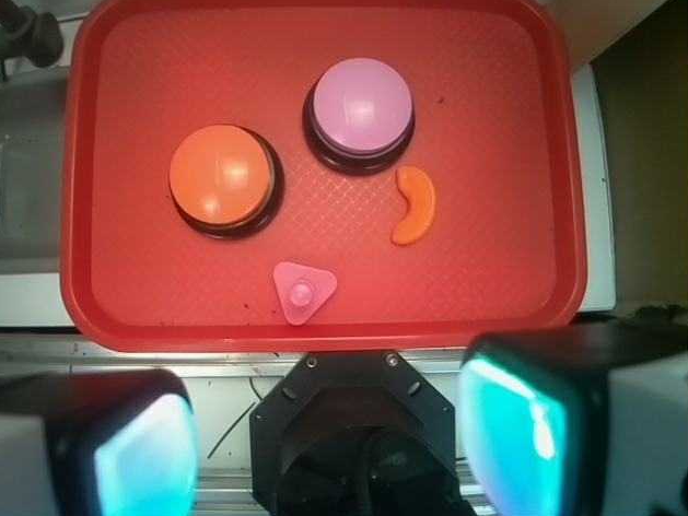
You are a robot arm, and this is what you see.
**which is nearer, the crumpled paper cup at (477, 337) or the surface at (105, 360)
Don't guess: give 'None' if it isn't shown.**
None

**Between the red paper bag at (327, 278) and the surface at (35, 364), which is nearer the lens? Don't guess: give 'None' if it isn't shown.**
None

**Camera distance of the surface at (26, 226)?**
26.5 cm

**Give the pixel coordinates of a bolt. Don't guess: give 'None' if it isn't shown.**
(302, 290)

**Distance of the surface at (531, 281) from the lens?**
28.9 cm

